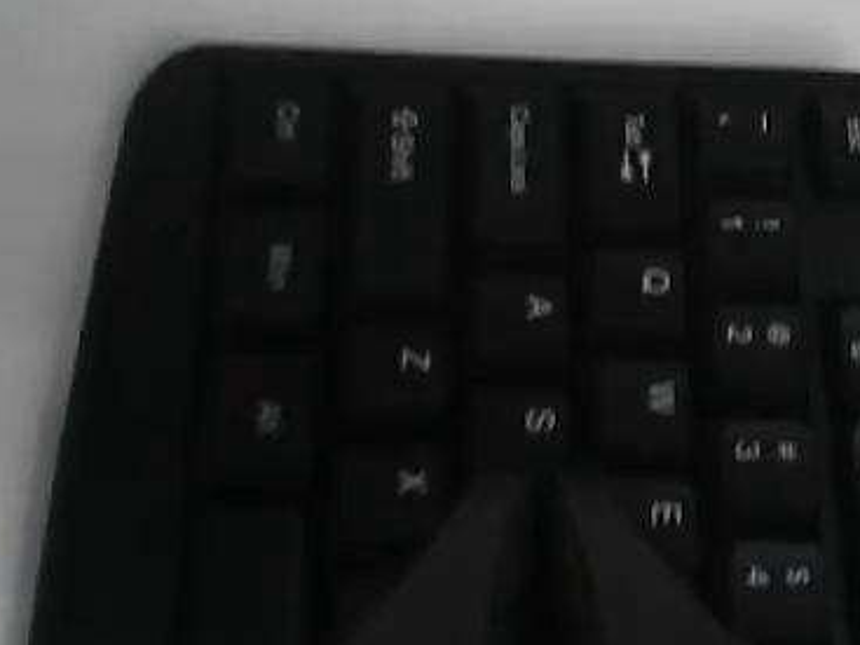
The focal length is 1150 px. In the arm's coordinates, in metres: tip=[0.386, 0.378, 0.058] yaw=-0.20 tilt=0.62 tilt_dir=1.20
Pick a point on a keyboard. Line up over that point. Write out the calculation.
Keyboard: at (392, 277)
Where the gripper would land: (473, 598)
Gap right in the image ~ -0.016 m
Gap up in the image ~ 0.048 m
Image right, in the arm's axes = (cos(yaw), sin(yaw)) = (cos(-0.20), sin(-0.20)) = (0.980, -0.199)
Image up, in the arm's axes = (-sin(yaw), cos(yaw)) = (0.199, 0.980)
Move = gap right * image right + gap up * image up = -0.016 * (0.980, -0.199) + 0.048 * (0.199, 0.980) = (-0.006, 0.050) m
New position = tip + move = (0.386, 0.378) + (-0.006, 0.050) = (0.380, 0.428) m
Distance to move = sqrt((-0.006)**2 + 0.050**2) = 0.050 m
Lined up before moving (within 0.02 m)? 0.050 >= 0.02, so no
